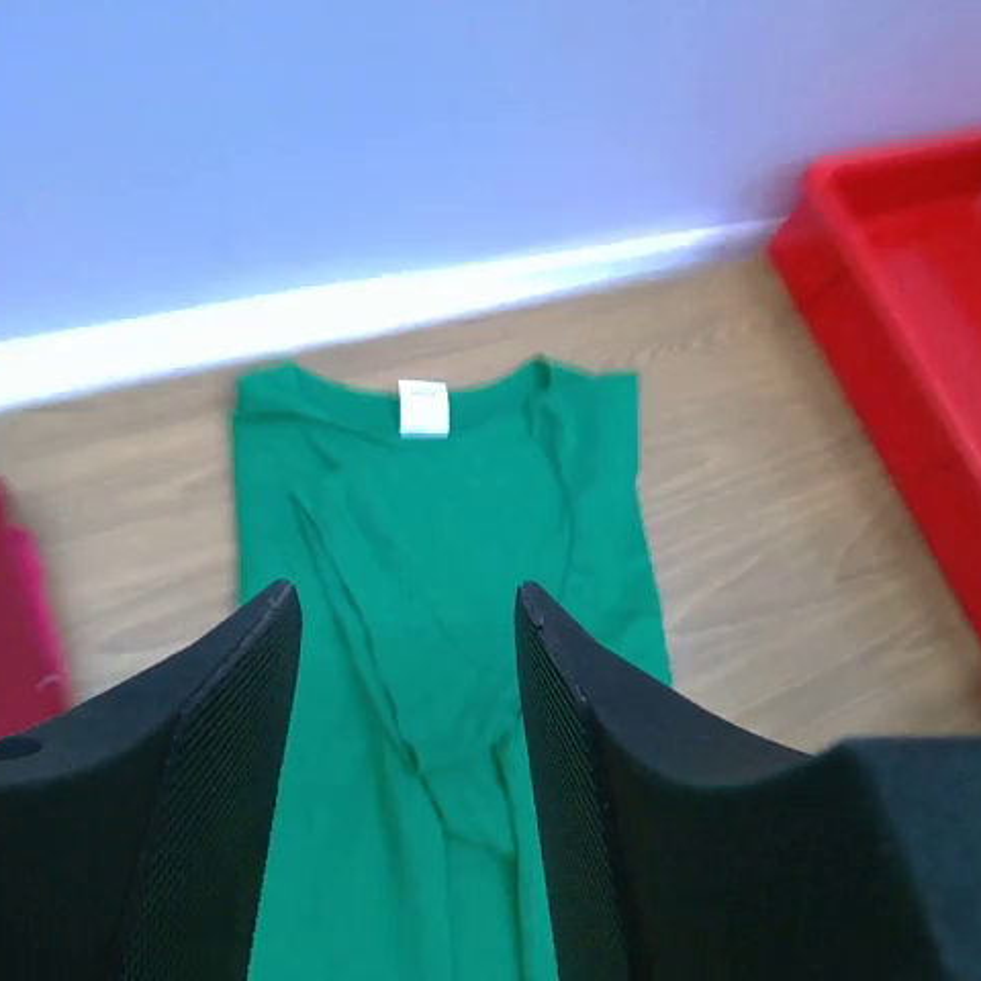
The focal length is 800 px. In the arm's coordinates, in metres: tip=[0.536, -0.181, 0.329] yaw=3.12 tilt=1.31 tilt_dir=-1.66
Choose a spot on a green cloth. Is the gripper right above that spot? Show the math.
Green cloth: at (405, 877)
Spot straight below the gripper: (286, 766)
Error right in the image ≈ 0.062 m
Error up in the image ≈ -0.052 m
Image right, in the arm's axes = (cos(yaw), sin(yaw)) = (cos(3.12), sin(3.12)) = (-1.000, 0.022)
Image up, in the arm's axes = (-sin(yaw), cos(yaw)) = (-0.022, -1.000)
Move = error right × image right + error up × image up = 0.062 × (-1.000, 0.022) + (-0.052) × (-0.022, -1.000) = (-0.061, 0.053) m
Target = tip + move = (0.536, -0.181) + (-0.061, 0.053) = (0.475, -0.128) m
Length of the move = √((-0.061)² + 0.053²) = 0.081 m
Lined up (within 0.02 m)? 0.081 ≥ 0.02, so no
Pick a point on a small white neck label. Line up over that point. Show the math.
Small white neck label: at (424, 399)
Spot straight below the gripper: (286, 766)
Error right in the image ≈ 0.064 m
Error up in the image ≈ 0.209 m
Image right, in the arm's axes = (cos(yaw), sin(yaw)) = (cos(3.12), sin(3.12)) = (-1.000, 0.022)
Image up, in the arm's axes = (-sin(yaw), cos(yaw)) = (-0.022, -1.000)
Move = error right × image right + error up × image up = 0.064 × (-1.000, 0.022) + 0.209 × (-0.022, -1.000) = (-0.069, -0.208) m
Target = tip + move = (0.536, -0.181) + (-0.069, -0.208) = (0.467, -0.389) m
Length of the move = √((-0.069)² + (-0.208)²) = 0.219 m
Already lined up (within 0.02 m)? 0.219 ≥ 0.02, so no
